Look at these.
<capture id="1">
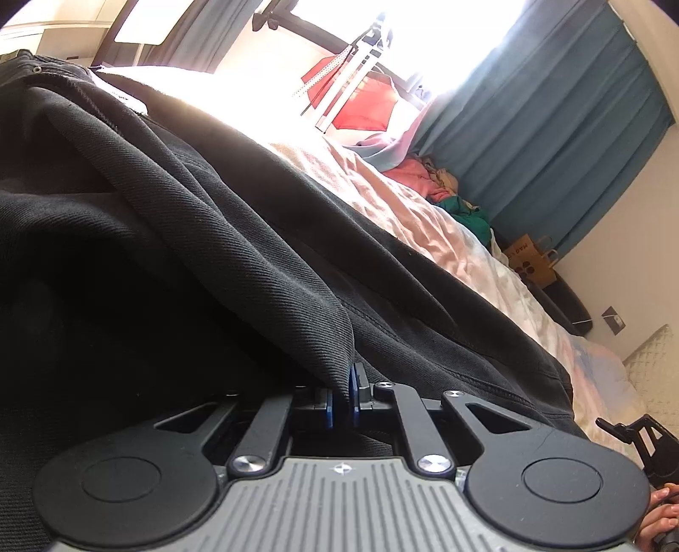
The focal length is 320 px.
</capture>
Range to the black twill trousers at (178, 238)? ~3.5 in
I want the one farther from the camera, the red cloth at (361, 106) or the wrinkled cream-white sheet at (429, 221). The red cloth
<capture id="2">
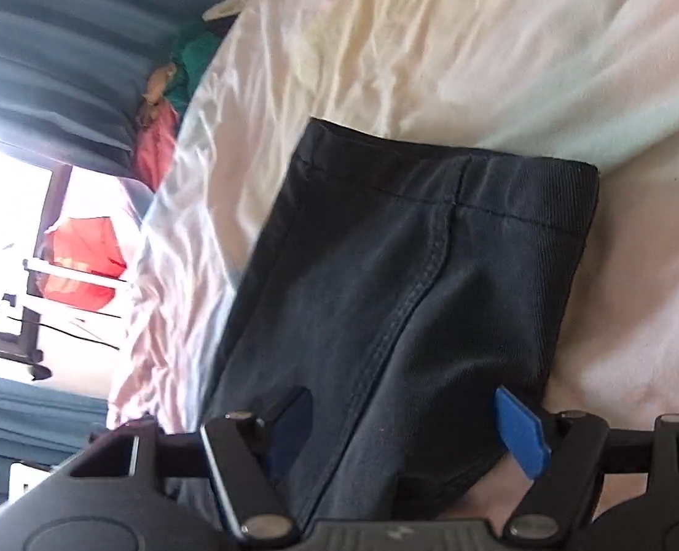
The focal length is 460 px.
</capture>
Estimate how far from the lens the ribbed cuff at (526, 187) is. ~6.2 in
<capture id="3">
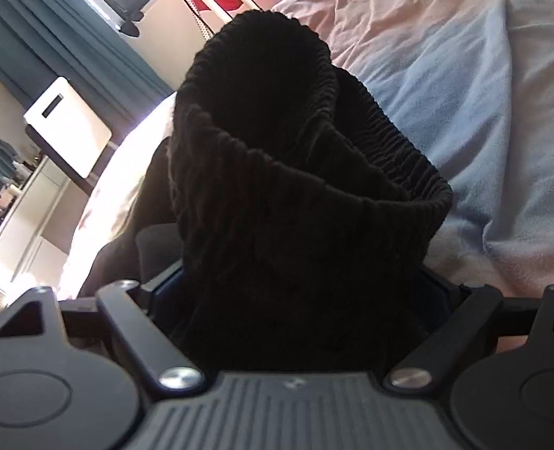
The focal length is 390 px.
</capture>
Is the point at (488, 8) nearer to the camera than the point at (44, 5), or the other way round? The point at (488, 8)
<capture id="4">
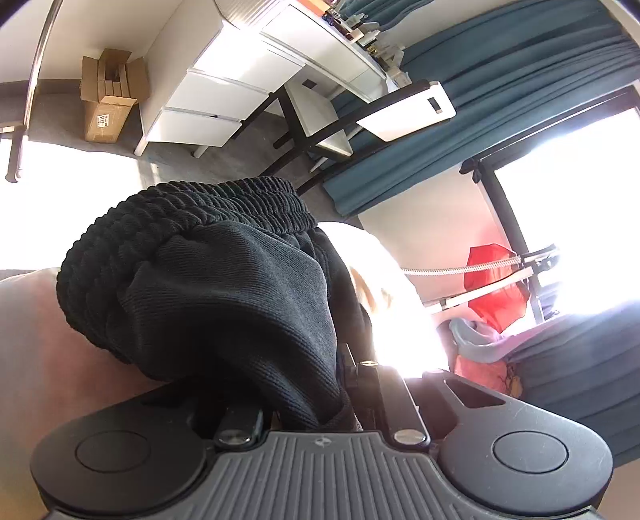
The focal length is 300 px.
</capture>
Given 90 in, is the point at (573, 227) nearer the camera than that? Yes
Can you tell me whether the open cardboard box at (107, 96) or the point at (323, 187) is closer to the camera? The open cardboard box at (107, 96)
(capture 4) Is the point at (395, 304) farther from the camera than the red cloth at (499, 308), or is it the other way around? The red cloth at (499, 308)
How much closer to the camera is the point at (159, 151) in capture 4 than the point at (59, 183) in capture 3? 21.5 in
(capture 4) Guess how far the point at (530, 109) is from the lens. ~45.7 in
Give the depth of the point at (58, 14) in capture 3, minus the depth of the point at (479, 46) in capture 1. 19.8 in
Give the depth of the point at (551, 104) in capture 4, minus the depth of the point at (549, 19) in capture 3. 33.6 in
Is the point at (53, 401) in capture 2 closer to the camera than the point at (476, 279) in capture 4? No
